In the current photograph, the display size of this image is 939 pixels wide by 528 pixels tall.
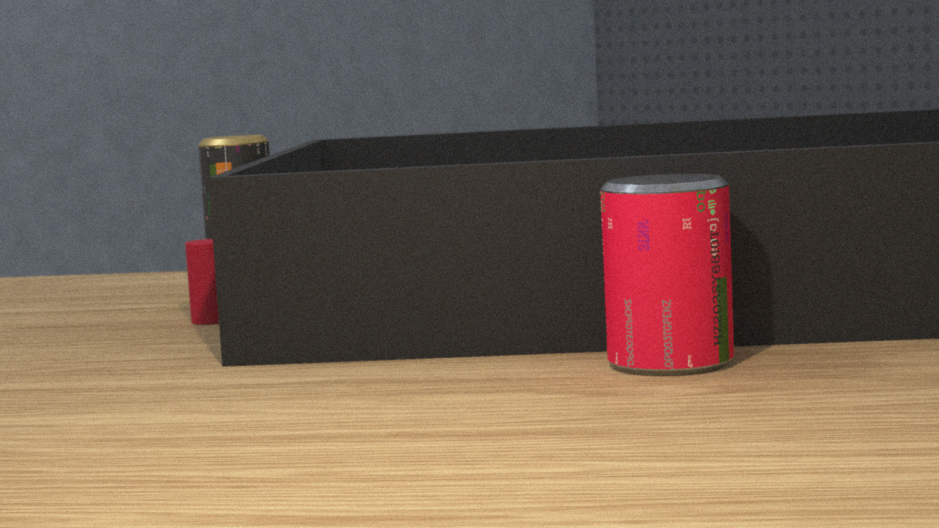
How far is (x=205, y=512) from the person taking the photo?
2.243 feet

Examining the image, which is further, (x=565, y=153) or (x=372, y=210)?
(x=565, y=153)

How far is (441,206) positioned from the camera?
3.238 feet

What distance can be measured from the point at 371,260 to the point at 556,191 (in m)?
0.12

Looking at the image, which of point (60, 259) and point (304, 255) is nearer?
point (304, 255)

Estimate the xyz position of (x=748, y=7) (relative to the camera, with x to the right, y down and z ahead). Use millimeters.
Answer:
(890, -818, 5089)

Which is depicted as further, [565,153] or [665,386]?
[565,153]

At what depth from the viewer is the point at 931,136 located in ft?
4.41

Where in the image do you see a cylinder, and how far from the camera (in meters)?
[202, 281], 1.170 meters

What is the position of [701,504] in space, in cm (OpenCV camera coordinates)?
(9.6, 9.9, 65.8)

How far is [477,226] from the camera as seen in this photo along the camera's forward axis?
3.239 ft

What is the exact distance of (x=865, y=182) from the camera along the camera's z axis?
968 millimetres

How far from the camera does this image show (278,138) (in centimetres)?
473.1

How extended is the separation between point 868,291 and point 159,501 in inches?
18.75

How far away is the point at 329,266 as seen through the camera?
99.7cm

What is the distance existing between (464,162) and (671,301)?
50.0 centimetres

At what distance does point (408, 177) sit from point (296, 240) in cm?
8.1

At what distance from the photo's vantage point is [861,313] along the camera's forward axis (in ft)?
3.21
